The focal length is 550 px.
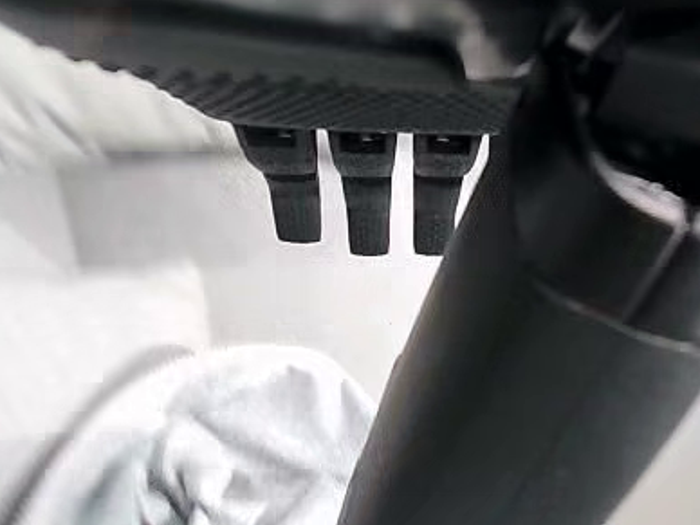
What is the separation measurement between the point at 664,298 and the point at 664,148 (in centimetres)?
1.5

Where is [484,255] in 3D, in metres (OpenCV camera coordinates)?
(0.015, -0.001, 0.061)

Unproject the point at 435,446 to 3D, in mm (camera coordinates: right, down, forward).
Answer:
(12, 25, 71)

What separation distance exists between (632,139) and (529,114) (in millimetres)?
10

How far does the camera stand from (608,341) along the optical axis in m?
0.06

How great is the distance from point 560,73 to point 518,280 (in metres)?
0.02

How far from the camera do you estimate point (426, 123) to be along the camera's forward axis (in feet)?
0.25

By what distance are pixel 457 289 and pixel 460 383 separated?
0.039 feet

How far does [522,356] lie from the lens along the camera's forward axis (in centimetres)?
6.0

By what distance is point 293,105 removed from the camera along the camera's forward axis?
7.4cm

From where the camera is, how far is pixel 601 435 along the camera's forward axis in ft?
0.20

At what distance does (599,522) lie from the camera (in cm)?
7.0

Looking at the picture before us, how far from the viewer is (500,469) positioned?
6.7 cm

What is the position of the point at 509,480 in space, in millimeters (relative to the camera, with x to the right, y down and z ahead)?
(21, 29, 67)

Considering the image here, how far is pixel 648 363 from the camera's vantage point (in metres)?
0.06

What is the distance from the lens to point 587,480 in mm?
65

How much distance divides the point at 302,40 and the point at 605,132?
32 millimetres
